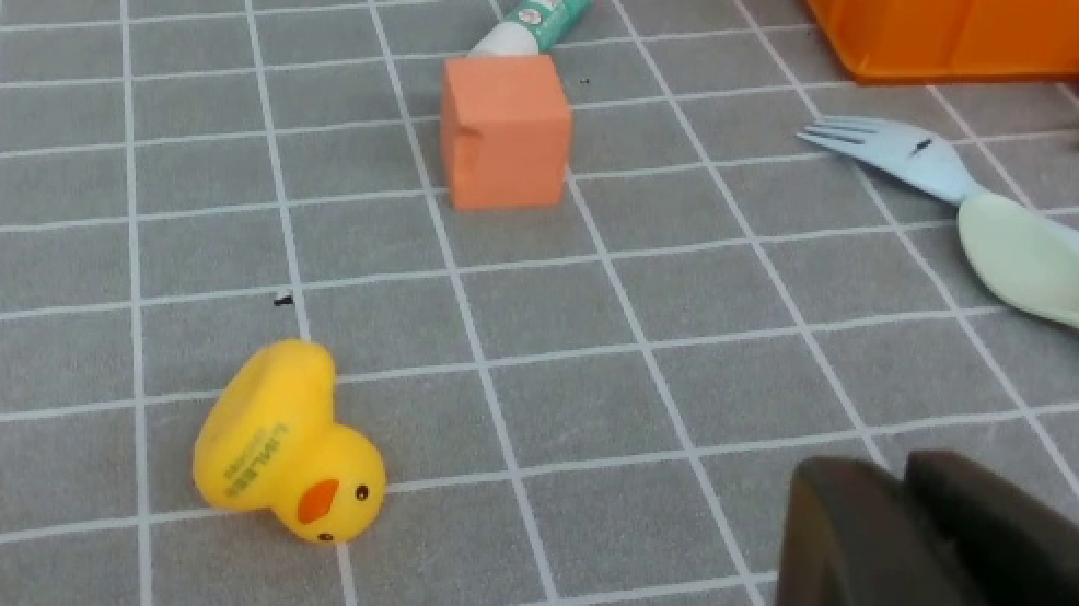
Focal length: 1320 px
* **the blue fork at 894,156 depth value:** 0.455 metres
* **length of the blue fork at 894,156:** 0.059 metres
